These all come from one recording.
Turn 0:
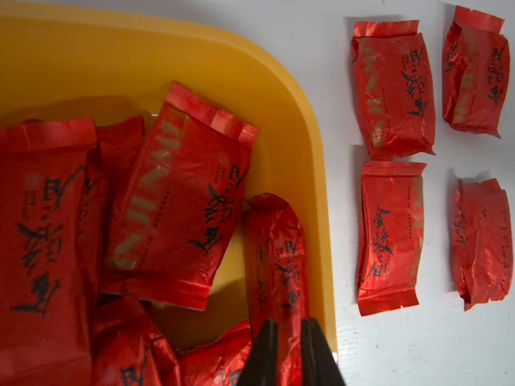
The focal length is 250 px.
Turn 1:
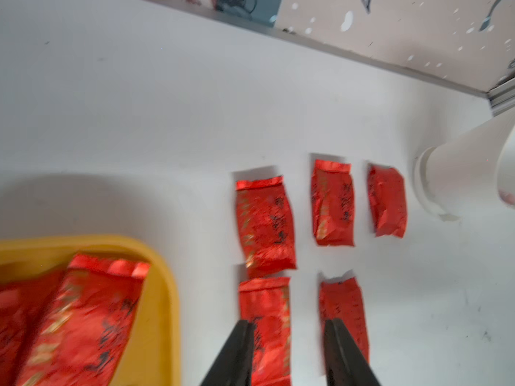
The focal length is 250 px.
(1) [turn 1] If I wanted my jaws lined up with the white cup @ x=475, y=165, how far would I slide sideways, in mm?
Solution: right: 233 mm
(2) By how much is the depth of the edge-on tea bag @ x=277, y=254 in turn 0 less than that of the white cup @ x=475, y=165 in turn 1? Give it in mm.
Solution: 201 mm
